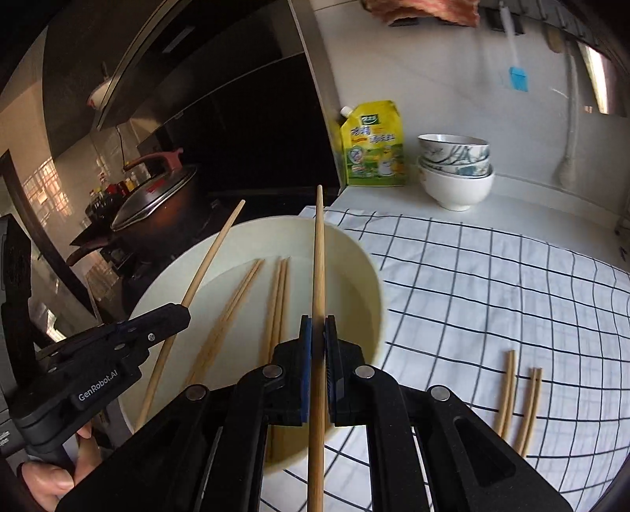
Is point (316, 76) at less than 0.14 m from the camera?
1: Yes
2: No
2
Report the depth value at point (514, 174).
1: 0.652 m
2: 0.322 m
2
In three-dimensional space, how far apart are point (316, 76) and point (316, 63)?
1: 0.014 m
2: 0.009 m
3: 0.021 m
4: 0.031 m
4
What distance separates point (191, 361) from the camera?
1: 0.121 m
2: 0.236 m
2
